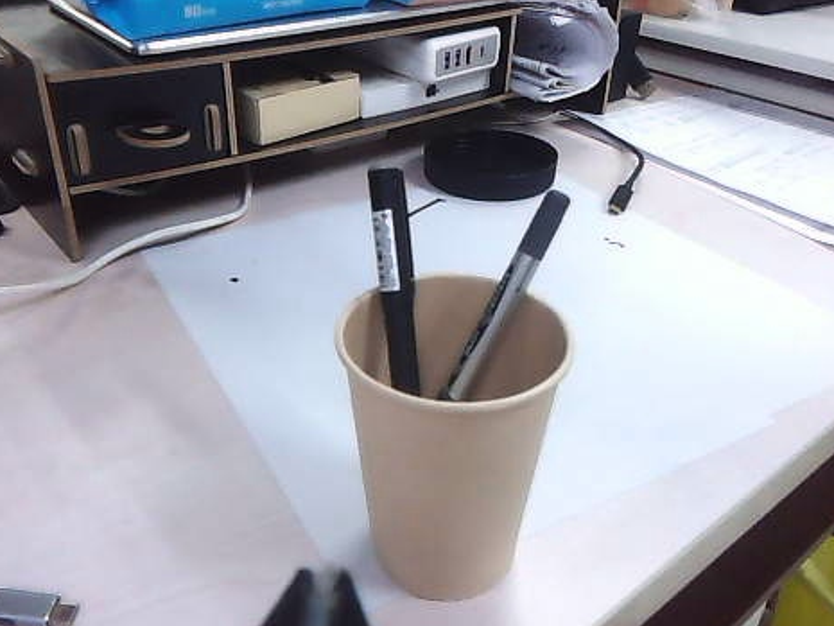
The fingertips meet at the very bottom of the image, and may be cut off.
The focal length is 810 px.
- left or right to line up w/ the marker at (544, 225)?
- right
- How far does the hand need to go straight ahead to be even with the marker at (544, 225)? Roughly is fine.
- 7in
